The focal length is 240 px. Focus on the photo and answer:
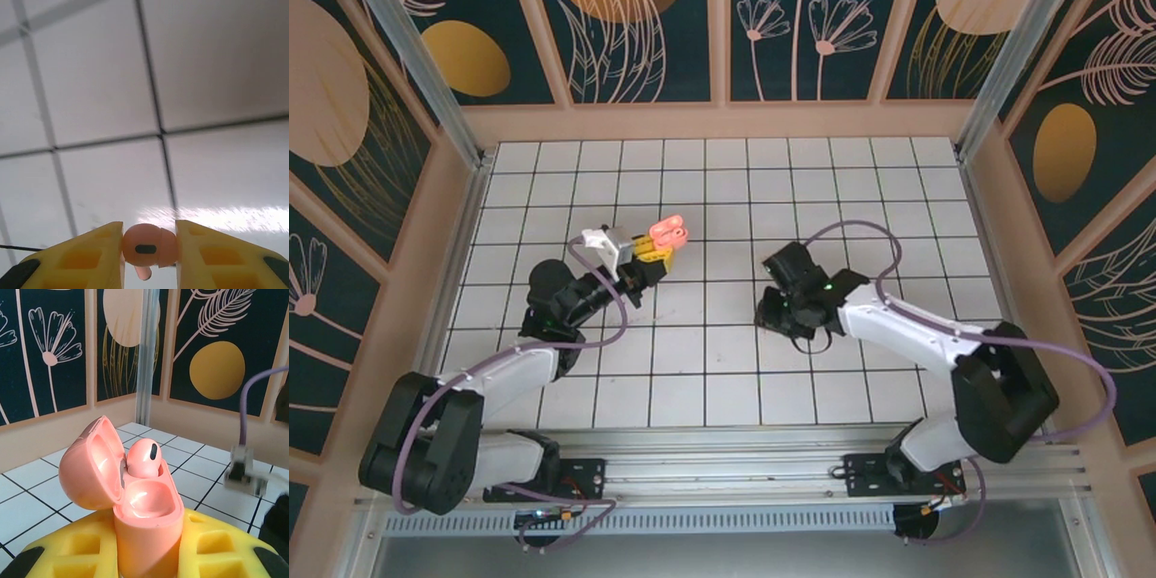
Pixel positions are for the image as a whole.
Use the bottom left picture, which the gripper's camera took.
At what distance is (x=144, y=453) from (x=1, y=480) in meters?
0.527

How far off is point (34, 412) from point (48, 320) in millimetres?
216

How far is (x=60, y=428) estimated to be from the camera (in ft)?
2.112

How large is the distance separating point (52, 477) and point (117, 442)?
0.486 meters

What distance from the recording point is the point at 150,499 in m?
0.076

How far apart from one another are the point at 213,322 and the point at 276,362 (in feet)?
0.721

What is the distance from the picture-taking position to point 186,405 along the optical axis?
84.3 centimetres

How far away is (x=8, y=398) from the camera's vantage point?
50.6 cm

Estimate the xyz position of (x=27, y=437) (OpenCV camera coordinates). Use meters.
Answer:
(-0.282, 0.008, 0.566)

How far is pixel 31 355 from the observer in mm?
522

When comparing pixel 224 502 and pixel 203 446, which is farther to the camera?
pixel 203 446

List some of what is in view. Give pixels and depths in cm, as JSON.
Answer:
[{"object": "grey connector block", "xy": [242, 473], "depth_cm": 26.4}, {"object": "pink charging case", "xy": [144, 521], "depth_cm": 6.5}]

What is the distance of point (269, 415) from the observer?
702 millimetres

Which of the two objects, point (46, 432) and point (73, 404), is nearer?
point (46, 432)

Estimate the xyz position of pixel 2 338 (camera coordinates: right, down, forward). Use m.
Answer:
(-0.283, -0.188, 0.464)

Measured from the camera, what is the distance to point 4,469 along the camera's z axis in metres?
0.539

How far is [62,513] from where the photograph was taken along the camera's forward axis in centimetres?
43.2

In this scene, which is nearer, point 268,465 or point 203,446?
point 268,465
